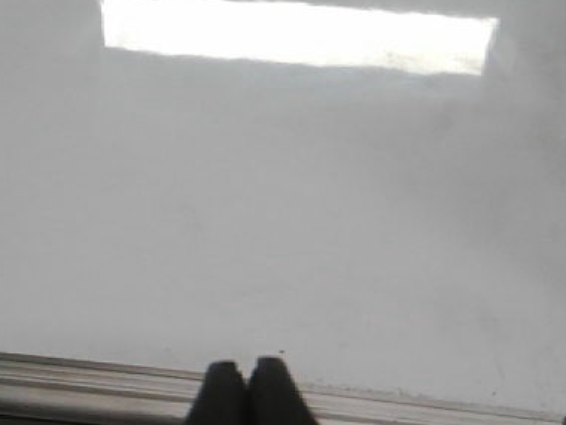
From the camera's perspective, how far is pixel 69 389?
10.26 inches

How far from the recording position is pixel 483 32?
322 millimetres

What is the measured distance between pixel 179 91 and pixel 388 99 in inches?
3.44

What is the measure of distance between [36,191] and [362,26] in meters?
0.154

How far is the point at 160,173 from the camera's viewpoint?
0.952 ft

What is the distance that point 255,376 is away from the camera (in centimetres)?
10.5

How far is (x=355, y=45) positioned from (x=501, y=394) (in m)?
0.153

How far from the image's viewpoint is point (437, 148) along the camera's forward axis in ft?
0.998

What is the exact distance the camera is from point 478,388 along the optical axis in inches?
10.89

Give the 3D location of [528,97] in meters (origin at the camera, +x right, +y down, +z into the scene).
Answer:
(0.103, -0.048, 0.315)

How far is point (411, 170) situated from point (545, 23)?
0.094 meters

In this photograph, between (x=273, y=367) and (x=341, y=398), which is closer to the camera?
(x=273, y=367)

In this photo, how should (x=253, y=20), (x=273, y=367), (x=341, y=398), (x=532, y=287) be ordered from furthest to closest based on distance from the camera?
1. (x=253, y=20)
2. (x=532, y=287)
3. (x=341, y=398)
4. (x=273, y=367)

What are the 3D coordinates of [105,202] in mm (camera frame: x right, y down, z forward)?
(-70, -4, 285)

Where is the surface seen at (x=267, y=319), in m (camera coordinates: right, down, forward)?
(-0.006, 0.041, 0.277)

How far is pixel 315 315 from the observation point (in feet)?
0.916

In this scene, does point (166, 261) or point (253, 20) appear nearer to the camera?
point (166, 261)

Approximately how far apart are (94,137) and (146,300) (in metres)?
0.070

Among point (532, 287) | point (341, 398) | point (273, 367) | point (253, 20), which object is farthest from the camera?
point (253, 20)

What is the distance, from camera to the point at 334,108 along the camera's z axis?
0.306 meters

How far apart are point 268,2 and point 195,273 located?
124 mm

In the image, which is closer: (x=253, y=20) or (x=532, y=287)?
(x=532, y=287)

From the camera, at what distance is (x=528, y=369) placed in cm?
28.0
